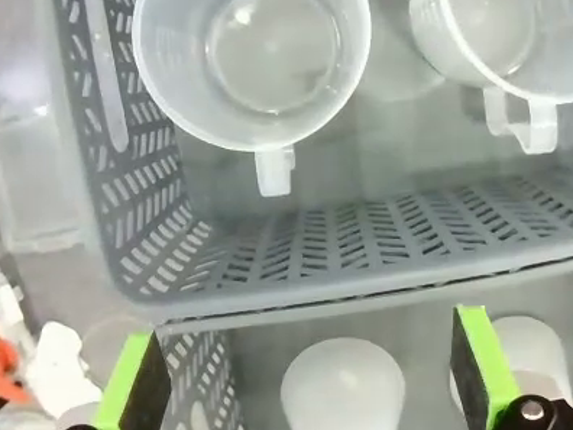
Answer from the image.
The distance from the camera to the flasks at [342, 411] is 28.7 cm.
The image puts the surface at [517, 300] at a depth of 33.3 cm.
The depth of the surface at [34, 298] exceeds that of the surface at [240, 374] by 98.8 cm.
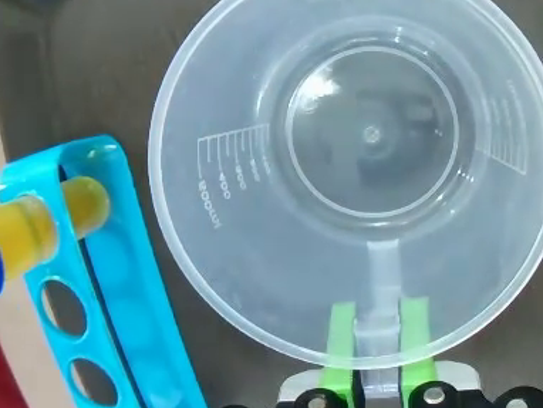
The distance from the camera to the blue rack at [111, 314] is 22.6 cm.
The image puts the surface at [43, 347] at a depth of 30.4 cm.
